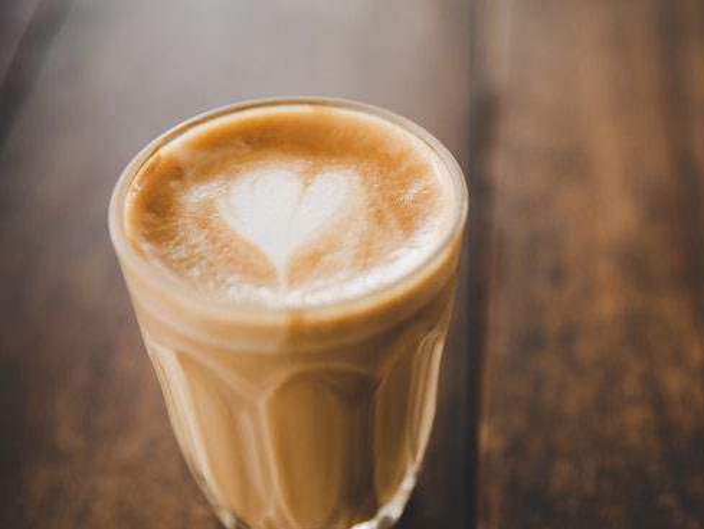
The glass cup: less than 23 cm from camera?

No.

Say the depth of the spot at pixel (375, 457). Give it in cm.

32.4 cm.

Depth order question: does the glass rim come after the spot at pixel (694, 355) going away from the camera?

No.

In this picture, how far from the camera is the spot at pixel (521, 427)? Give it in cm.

Around 37.3 cm.

